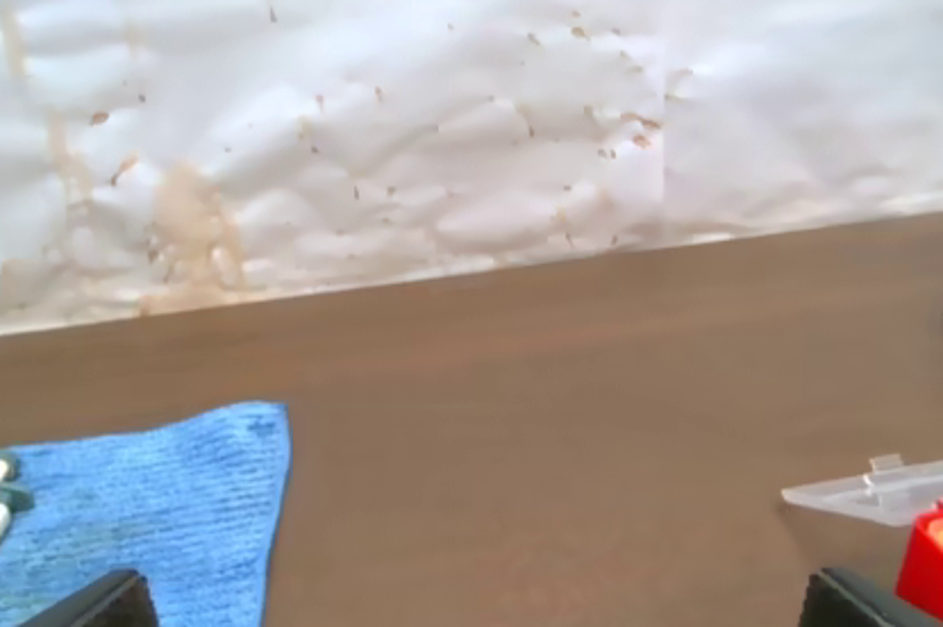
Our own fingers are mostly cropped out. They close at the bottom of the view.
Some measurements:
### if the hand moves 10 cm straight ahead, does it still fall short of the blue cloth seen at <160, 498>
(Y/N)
Y

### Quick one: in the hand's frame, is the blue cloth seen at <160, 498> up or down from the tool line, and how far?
Down 17.5 cm

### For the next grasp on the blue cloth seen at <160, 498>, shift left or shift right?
Left!

